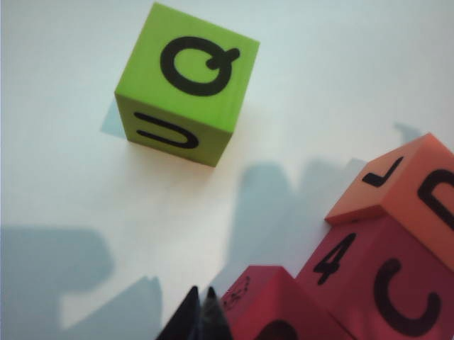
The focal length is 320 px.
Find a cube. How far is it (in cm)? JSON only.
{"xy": [180, 91], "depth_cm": 13.9}
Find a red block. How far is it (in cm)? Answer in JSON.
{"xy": [267, 307], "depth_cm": 12.1}
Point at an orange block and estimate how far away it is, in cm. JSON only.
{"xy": [406, 184], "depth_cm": 15.1}
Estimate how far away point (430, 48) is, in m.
0.252
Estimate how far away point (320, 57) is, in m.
0.226
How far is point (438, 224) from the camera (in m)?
0.149
